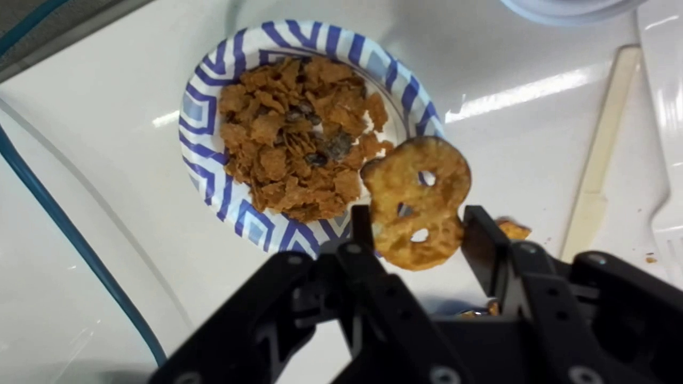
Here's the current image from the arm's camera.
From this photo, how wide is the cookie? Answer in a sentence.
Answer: The width across the cookie works out to 4.0 centimeters.
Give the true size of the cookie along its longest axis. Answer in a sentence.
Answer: At its longest, the cookie measures roughly 5.6 centimeters.
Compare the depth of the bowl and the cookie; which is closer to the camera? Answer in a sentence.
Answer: Depth-wise, of the bowl and the cookie, the nearer is the cookie.
